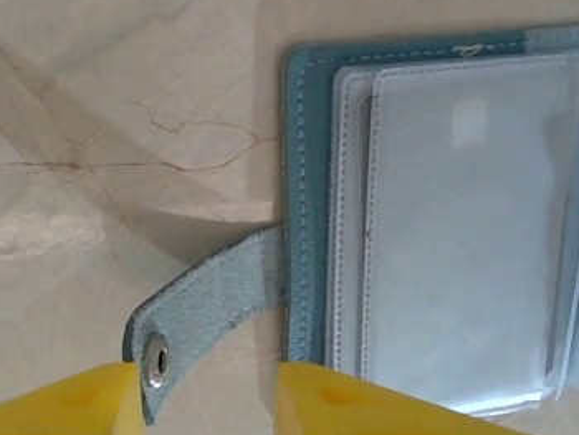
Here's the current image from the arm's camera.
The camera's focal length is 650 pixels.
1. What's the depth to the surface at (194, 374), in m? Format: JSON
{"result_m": 0.163}
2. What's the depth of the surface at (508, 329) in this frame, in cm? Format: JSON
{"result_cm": 17.6}
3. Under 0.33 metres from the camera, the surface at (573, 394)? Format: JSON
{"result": true}
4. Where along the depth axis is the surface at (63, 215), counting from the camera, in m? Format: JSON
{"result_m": 0.136}
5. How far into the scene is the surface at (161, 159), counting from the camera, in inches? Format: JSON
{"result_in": 5.5}
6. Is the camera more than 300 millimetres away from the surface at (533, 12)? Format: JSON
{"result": false}
